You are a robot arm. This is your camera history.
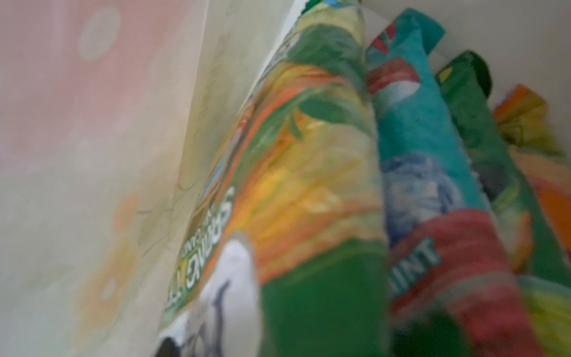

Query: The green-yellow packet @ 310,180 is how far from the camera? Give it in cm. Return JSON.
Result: {"answer_cm": 7}
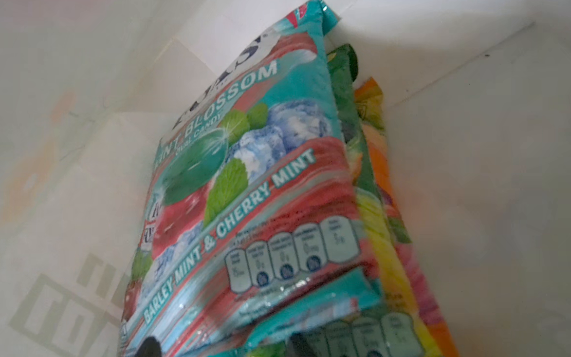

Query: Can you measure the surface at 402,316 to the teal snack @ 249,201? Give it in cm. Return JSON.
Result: {"answer_cm": 6}
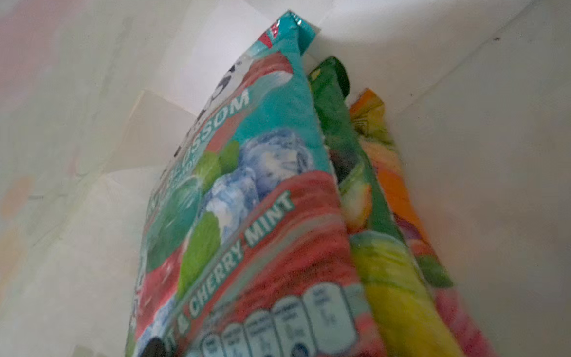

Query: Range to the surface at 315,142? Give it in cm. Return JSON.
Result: {"answer_cm": 11}
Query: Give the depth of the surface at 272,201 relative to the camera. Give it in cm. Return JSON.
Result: {"answer_cm": 10}
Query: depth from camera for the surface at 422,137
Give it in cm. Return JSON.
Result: {"answer_cm": 16}
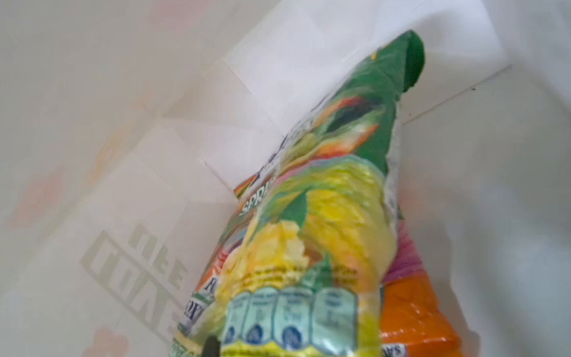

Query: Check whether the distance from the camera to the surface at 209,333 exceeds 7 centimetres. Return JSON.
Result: {"answer": true}
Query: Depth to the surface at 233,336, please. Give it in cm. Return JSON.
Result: {"answer_cm": 8}
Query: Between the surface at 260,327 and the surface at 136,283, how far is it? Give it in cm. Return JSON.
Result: {"answer_cm": 13}
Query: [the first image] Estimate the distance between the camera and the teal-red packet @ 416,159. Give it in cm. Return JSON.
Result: {"answer_cm": 10}
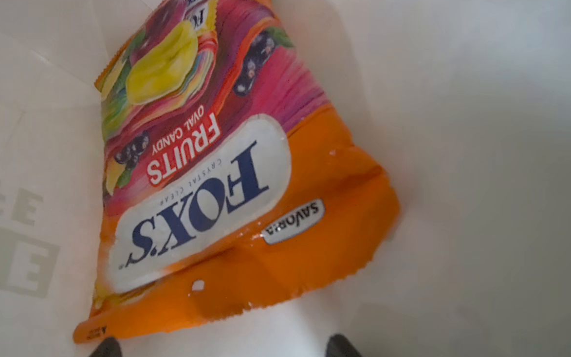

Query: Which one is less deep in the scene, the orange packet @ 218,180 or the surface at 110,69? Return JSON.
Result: {"answer": "orange packet @ 218,180"}
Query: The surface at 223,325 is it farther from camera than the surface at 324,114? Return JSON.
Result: {"answer": true}
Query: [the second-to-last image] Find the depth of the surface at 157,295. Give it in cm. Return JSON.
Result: {"answer_cm": 19}
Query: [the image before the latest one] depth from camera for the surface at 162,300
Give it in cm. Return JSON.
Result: {"answer_cm": 19}
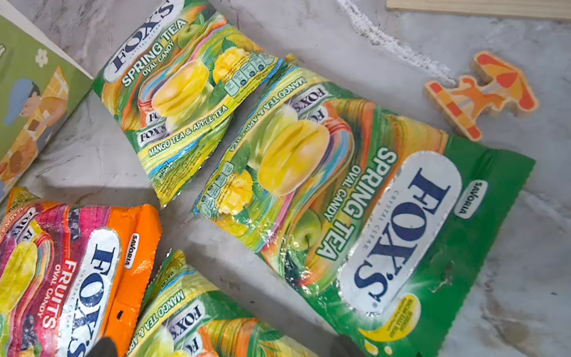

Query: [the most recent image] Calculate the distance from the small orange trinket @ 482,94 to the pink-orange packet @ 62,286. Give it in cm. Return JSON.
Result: {"answer_cm": 31}
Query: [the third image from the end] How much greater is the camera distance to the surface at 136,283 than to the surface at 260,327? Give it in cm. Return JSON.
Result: {"answer_cm": 10}
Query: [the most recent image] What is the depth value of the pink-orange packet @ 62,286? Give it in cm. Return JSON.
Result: {"answer_cm": 22}
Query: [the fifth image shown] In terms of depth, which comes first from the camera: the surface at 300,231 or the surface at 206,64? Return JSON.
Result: {"answer": "surface at 300,231"}
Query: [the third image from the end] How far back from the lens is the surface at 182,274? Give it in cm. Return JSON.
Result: {"answer_cm": 21}
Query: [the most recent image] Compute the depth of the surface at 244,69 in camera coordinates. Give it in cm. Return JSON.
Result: {"answer_cm": 23}
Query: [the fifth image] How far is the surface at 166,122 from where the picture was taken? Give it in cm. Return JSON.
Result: {"answer_cm": 14}
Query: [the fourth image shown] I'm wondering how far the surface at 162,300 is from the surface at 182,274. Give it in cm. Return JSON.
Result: {"answer_cm": 2}
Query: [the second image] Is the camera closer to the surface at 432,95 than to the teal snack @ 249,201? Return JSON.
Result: {"answer": false}
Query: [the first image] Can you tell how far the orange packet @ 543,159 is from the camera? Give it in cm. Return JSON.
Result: {"answer_cm": 13}
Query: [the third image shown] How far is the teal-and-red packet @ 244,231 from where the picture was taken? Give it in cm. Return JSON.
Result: {"answer_cm": 10}
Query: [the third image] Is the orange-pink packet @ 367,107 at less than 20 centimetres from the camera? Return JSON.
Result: {"answer": true}
